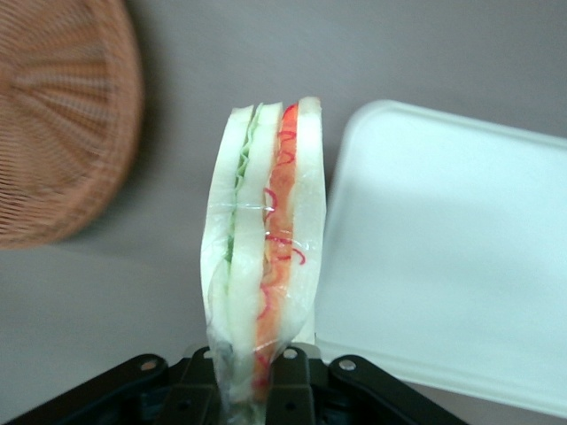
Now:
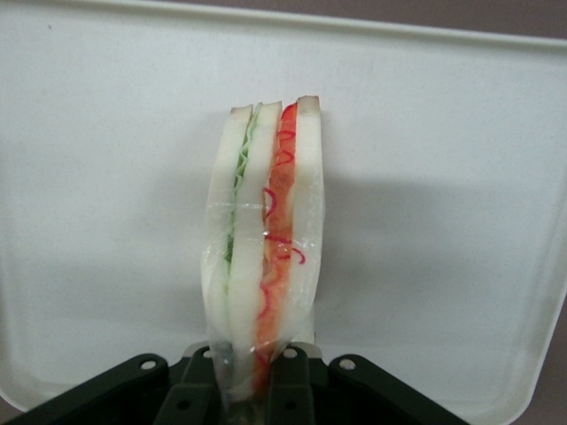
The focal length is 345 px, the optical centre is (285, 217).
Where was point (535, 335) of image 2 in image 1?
out of view
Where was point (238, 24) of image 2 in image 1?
[536, 143]
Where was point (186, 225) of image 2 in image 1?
[455, 258]
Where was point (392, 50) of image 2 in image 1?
out of view
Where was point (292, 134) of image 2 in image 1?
moved
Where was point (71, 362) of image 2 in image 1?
[344, 332]
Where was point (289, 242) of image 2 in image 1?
moved
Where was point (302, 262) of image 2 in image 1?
moved
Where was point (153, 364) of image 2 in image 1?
on the gripper
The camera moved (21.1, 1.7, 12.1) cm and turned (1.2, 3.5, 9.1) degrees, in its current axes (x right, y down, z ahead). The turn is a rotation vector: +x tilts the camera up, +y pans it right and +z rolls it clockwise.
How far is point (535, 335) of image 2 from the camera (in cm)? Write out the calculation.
Match in image 1: out of view, so can't triangulate
Depth ≈ 24.2 cm
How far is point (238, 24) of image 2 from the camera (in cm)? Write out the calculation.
Match in image 1: (536, 143)
Lens distortion: small
With the camera's turn undone = (536, 143) rotated by (-1.2, -3.5, -9.1) degrees = (491, 118)
Shift in x = 491 - 238 = 253 px
Pixels from centre = 491 - 285 = 206 px
Depth = (focal length · move right - pixels from centre · move ahead) / shift = (345 · 21.1 - 206 · 12.1) / 253 = (7279.5 - 2492.6) / 253 = 4786.9 / 253 = 18.9 cm
